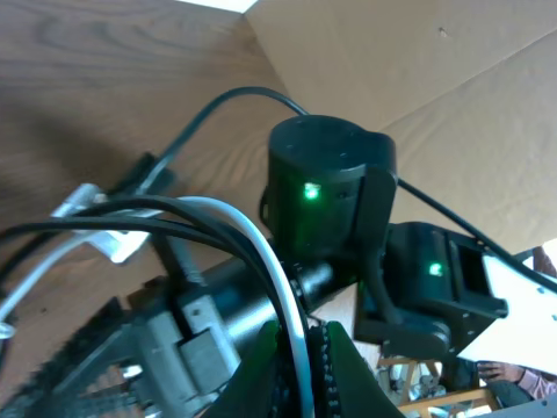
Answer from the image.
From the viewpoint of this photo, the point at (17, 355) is 318 millimetres away.
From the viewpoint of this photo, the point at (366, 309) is 210 millimetres away.
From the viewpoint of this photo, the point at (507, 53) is 720 millimetres away.
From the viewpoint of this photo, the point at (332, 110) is 908 millimetres away.
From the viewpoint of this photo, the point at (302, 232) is 200 millimetres away.
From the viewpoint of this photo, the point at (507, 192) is 805 millimetres away.
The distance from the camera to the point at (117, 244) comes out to 188 millimetres.
